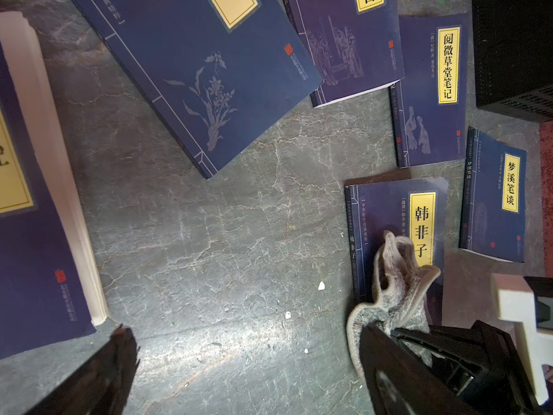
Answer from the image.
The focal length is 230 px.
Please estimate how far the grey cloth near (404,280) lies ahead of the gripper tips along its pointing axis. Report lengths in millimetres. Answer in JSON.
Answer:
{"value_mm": 124}
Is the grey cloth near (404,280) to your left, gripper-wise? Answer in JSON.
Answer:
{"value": false}
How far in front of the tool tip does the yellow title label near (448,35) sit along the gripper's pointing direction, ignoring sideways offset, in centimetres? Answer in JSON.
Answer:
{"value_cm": 32.3}
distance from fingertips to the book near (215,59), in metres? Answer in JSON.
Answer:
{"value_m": 0.193}
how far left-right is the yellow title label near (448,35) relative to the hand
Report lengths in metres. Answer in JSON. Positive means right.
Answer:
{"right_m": 0.276}
